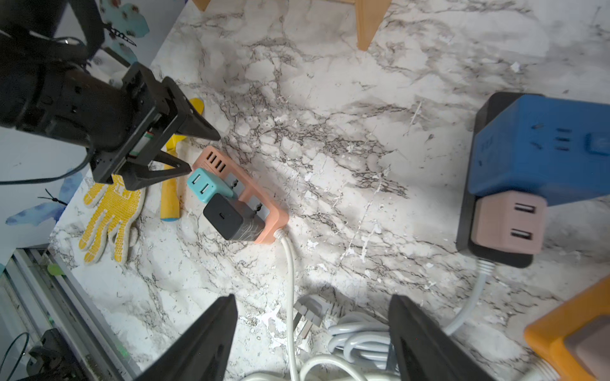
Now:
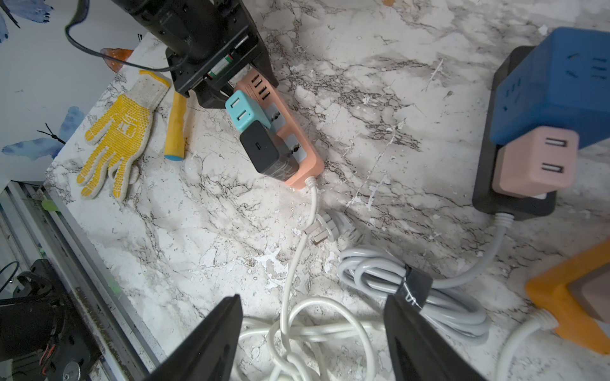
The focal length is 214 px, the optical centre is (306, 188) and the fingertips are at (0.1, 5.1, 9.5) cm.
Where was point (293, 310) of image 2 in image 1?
[301, 370]
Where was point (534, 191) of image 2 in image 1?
[509, 250]
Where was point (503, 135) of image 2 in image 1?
[479, 190]
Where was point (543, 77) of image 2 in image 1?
[509, 147]
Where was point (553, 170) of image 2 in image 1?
[522, 236]
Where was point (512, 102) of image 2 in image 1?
[486, 160]
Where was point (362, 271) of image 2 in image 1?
[351, 348]
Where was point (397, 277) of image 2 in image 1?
[384, 345]
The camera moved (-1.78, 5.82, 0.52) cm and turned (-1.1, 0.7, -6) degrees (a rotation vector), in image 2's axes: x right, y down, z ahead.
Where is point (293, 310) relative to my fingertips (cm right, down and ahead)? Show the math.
Match in image 1: (301, 370)
Lens distortion: small
Corrected for the turn = (301, 370) rotated by (1.1, -0.7, 6) degrees = (280, 362)
Shift in y = 362 - 310 = 52 px
Pixels from centre = 362 - 188 = 174 px
Depth = (focal length · move down - pixels from centre · move ahead) / shift = (214 · 5.82 - 174 · 0.52) / 52 = (1245.48 - 90.48) / 52 = 1155 / 52 = 22.2 cm
Right of the camera ≈ -1.3 cm
Down from the camera ≈ 11.7 cm
Offset = (right, down, depth) - fingertips = (-1.3, 11.7, 22.2) - (0.1, 5.1, 9.5) = (-1.4, 6.6, 12.7) cm
Would the fingertips close on that exact spot? no
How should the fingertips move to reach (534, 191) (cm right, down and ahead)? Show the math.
Match in image 1: (509, 250)
Lens distortion: small
Corrected for the turn = (509, 250) rotated by (1.1, -0.7, 6) degrees = (496, 265)
Shift in y = 265 - 191 = 74 px
Pixels from centre = 265 - 188 = 77 px
Depth = (focal length · move down - pixels from centre · move ahead) / shift = (214 · 5.82 - 77 · 0.52) / 74 = (1245.48 - 40.04) / 74 = 1205.44 / 74 = 16.3 cm
Right of the camera = (x - centre x) · depth / focal length = (534 - 306) · 16.3 / 214 = 17.4 cm
Down from the camera = (y - centre y) · depth / focal length = (191 - 188) · 16.3 / 214 = 0.2 cm
Offset = (right, down, depth) - fingertips = (17.4, 0.2, 16.3) - (0.1, 5.1, 9.5) = (17.3, -4.9, 6.8) cm
Would the fingertips close on that exact spot? no
